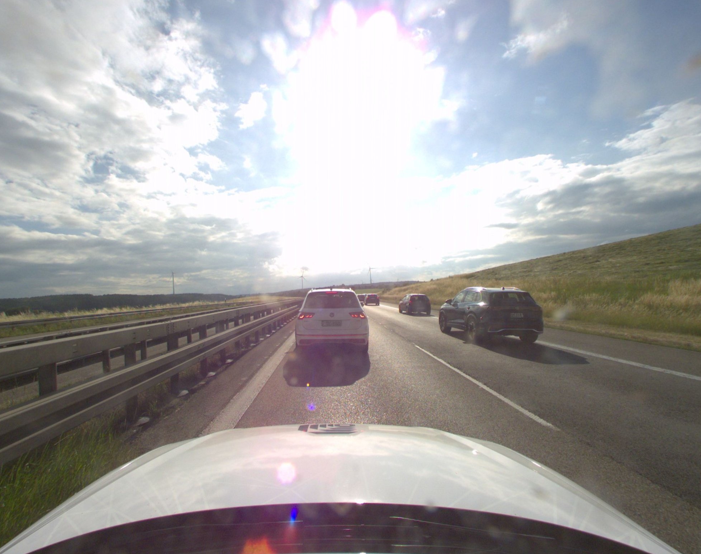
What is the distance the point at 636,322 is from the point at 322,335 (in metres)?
14.3

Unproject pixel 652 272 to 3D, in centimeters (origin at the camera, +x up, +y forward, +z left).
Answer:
(33, 3504, -2785)

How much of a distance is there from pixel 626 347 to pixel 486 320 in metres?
3.69

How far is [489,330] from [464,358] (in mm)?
2377

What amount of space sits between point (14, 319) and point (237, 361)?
18.4 metres

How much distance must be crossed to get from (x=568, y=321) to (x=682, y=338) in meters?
6.19

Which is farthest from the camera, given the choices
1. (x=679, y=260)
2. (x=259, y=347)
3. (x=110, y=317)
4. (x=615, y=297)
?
(x=679, y=260)

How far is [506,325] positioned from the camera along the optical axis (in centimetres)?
970

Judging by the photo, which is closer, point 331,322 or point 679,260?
point 331,322

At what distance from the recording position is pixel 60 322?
64.4ft

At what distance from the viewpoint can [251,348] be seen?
994cm

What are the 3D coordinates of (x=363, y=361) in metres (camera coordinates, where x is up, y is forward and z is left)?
(-1.83, 7.63, -0.24)

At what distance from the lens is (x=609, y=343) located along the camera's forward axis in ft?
34.8

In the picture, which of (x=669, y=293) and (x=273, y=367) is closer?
(x=273, y=367)

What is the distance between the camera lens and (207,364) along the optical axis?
22.8 ft

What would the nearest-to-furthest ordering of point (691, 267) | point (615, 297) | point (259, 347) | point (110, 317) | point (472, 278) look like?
point (259, 347)
point (110, 317)
point (615, 297)
point (691, 267)
point (472, 278)

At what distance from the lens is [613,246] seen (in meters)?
68.0

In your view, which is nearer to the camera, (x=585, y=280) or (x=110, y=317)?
(x=110, y=317)

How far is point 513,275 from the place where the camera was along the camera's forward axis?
63264 millimetres

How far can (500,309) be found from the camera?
9781 millimetres

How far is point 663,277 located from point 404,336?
27.6m

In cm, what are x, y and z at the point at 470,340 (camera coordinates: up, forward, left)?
(-193, 1095, -361)

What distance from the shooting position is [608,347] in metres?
9.87
